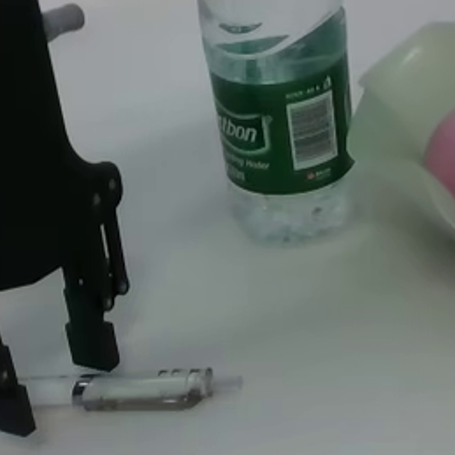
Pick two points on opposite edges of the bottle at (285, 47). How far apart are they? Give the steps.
True size ≈ 5.8 cm
Edges: (205, 54), (347, 42)
Apparent size = √((347 − 205)² + (54 − 42)²) = 143 px
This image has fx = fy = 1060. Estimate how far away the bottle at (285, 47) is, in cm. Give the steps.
Distance from the camera = focal length × true size ÷ apparent size = 1060 × 5.8 ÷ 143 = 43.0 cm
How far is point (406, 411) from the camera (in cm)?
38.3
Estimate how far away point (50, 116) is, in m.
0.345
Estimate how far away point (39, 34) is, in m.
0.333
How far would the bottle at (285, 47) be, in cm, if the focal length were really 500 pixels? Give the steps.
Distance from the camera = focal length × true size ÷ apparent size = 500 × 5.8 ÷ 143 = 20.3 cm
